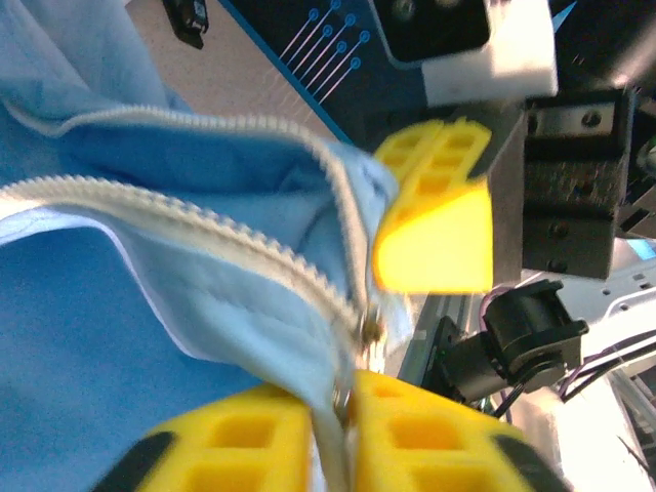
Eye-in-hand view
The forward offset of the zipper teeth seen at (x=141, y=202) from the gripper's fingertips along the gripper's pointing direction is 0.3 inches.
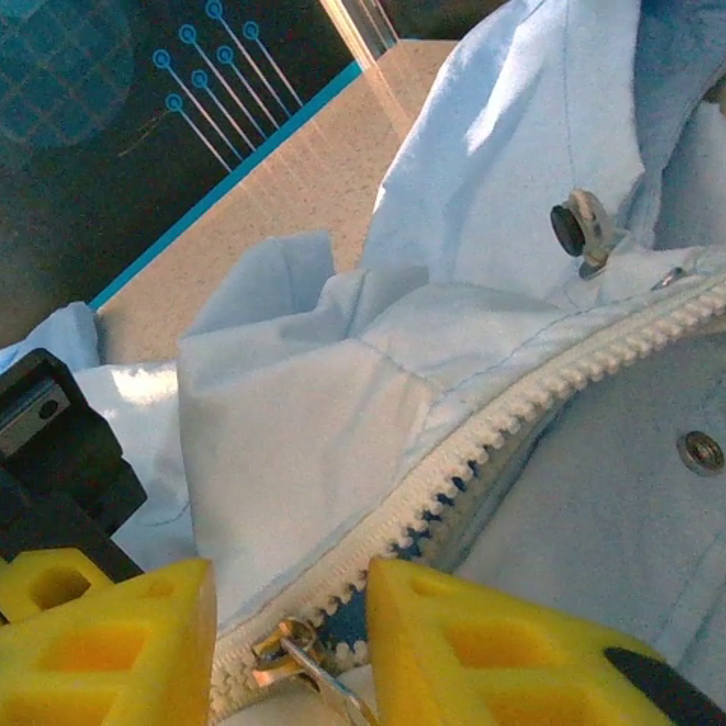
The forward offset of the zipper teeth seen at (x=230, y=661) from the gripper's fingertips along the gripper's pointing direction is 0.3 inches.
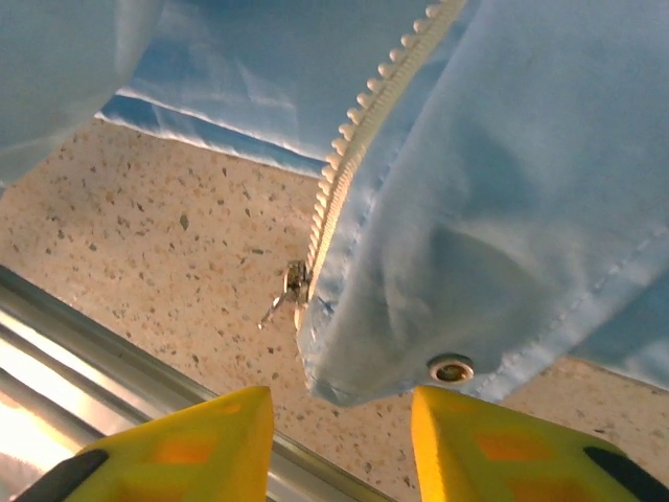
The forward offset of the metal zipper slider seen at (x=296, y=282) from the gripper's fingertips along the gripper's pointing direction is 1.6 inches.
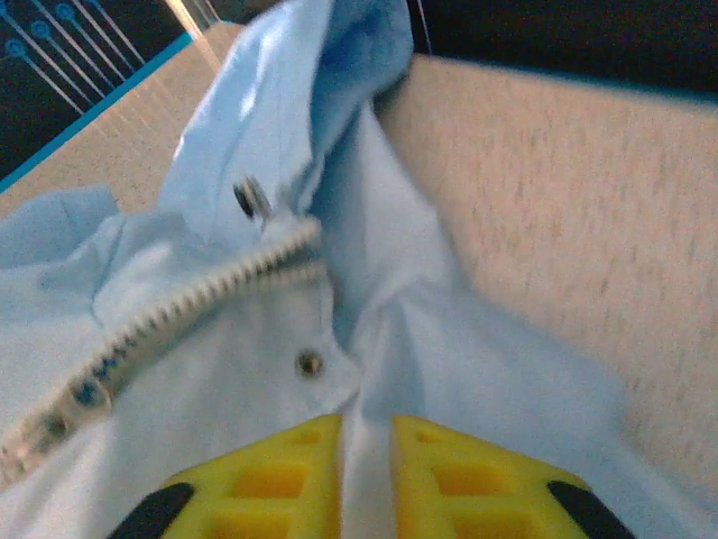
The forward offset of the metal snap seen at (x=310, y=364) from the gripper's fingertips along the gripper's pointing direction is 2.9 inches.
